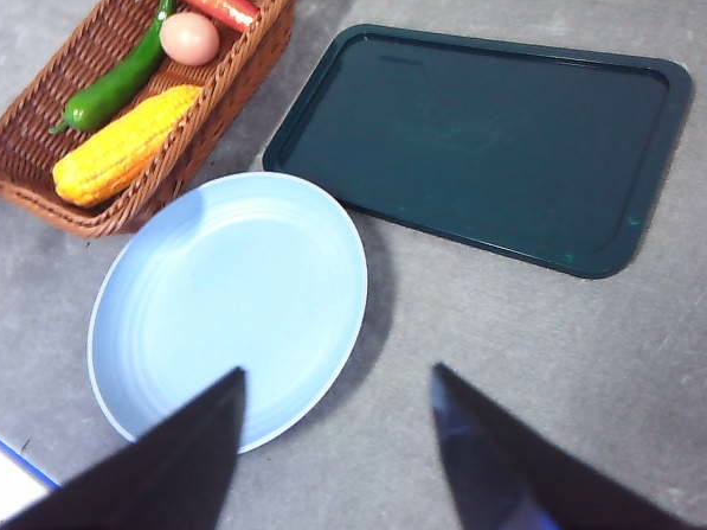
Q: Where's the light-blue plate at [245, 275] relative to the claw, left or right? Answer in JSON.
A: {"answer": "left"}
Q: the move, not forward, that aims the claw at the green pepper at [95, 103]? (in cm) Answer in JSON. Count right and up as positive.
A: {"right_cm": -21.1, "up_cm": 2.4}
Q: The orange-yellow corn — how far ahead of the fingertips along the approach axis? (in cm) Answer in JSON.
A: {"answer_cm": 29.3}
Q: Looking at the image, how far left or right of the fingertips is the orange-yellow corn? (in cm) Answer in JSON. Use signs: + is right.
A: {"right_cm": -17.5}
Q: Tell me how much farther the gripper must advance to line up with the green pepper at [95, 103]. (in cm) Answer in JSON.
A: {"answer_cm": 37.9}
